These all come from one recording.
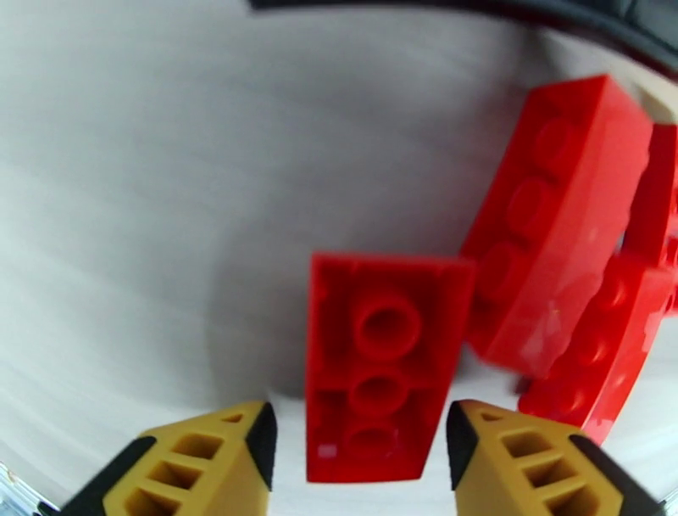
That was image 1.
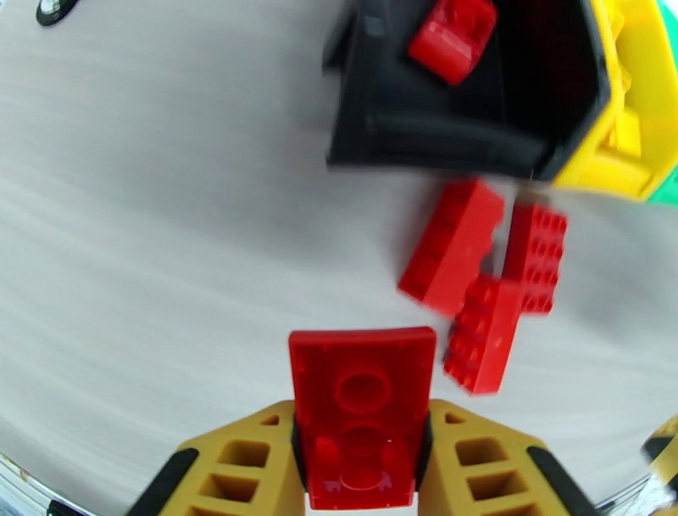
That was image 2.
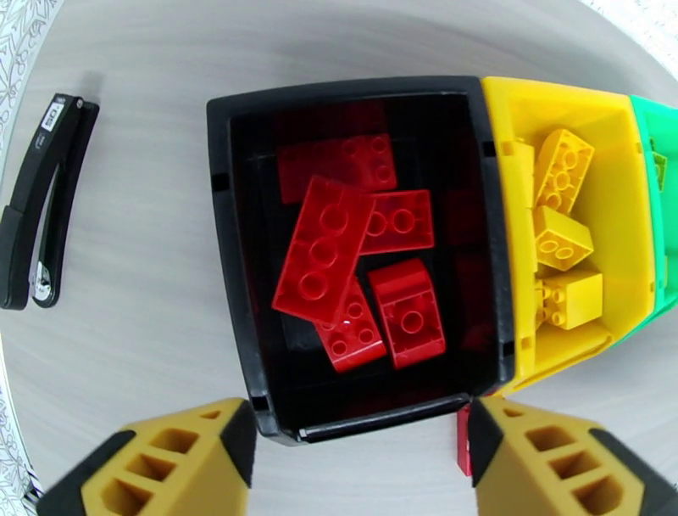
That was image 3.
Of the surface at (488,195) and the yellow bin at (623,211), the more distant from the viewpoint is the yellow bin at (623,211).
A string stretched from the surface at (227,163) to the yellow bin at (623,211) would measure twenty-three centimetres.
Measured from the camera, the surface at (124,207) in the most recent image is nineteen centimetres away.
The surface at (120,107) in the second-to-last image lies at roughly fourteen centimetres from the camera.
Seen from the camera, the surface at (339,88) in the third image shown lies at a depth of thirteen centimetres.
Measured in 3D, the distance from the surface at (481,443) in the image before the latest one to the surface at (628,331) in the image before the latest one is thirty-one centimetres.
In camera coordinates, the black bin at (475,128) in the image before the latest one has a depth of fourteen centimetres.
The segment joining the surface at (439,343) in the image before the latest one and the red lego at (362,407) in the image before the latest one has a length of fourteen centimetres.
